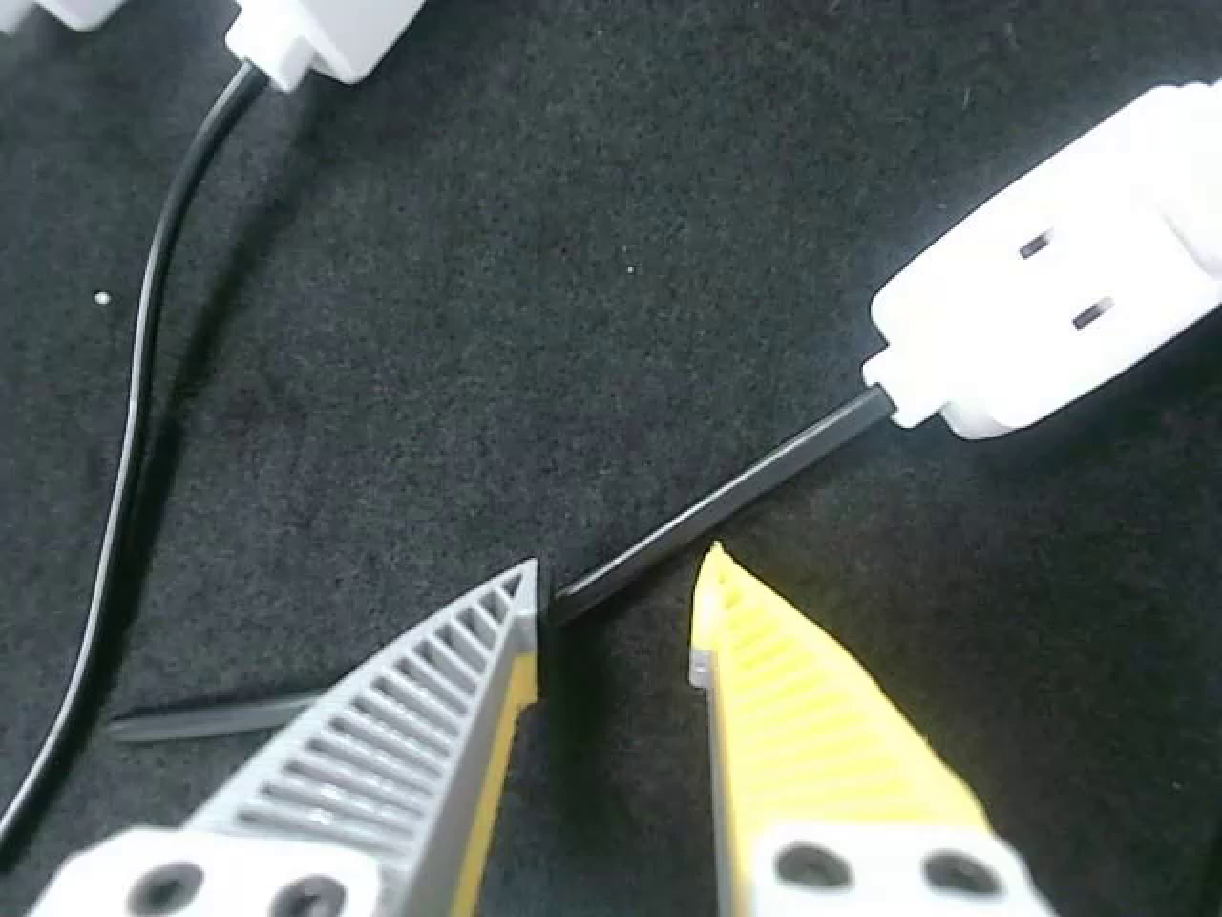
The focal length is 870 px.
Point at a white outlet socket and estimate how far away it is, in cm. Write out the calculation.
Pixel: (1051, 318)
Endpoints: (1011, 183), (1133, 363)
Size in pixels = √((1133 − 1011)² + (363 − 183)²) = 217 px
Physical size ≈ 3.0 cm
Depth = focal length × physical size ÷ size in pixels = 870 × 3.0 ÷ 217 = 12.0 cm
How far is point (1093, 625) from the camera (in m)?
0.13
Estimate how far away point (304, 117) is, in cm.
14.7
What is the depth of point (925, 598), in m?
0.14
